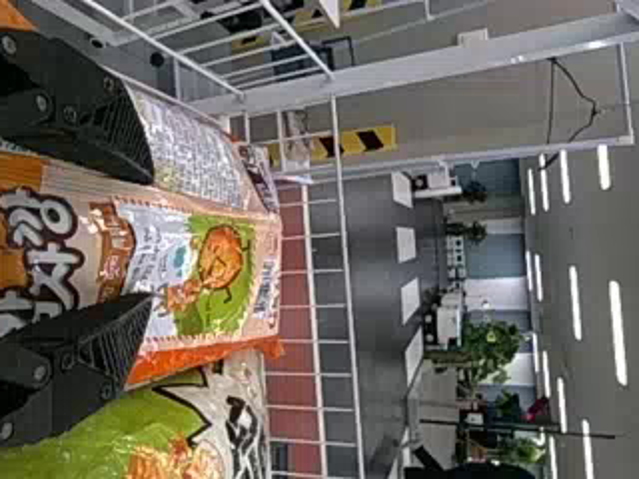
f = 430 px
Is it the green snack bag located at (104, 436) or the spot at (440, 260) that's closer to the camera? Comparing how far the green snack bag located at (104, 436) and the spot at (440, 260) are from the camera, the nearer is the green snack bag located at (104, 436).
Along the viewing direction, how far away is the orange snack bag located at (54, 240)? From the lens, the orange snack bag located at (54, 240) is about 0.155 metres away.
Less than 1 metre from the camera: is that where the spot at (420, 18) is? Nope.
